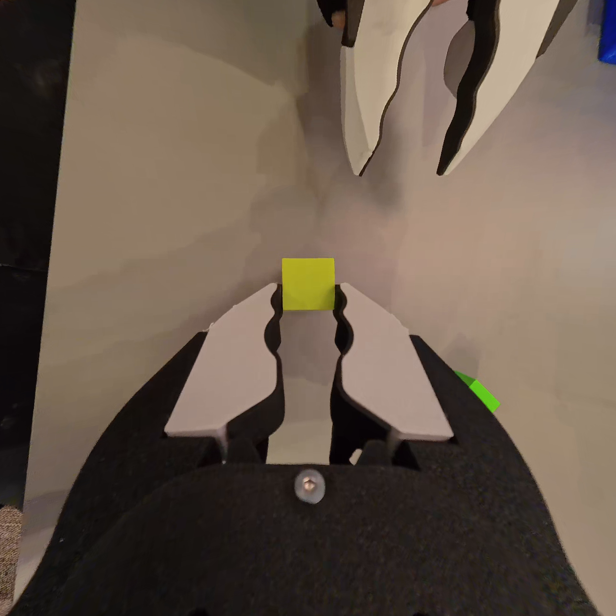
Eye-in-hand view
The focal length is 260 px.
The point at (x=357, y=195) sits 19.0 centimetres from the camera.
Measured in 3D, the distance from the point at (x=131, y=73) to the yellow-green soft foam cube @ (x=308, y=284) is 19.2 centimetres.
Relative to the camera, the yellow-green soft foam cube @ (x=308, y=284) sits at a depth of 12.5 centimetres.
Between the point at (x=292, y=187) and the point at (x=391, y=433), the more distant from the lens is the point at (x=292, y=187).
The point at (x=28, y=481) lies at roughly 17.1 centimetres from the camera.
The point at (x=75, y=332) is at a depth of 17.3 centimetres.
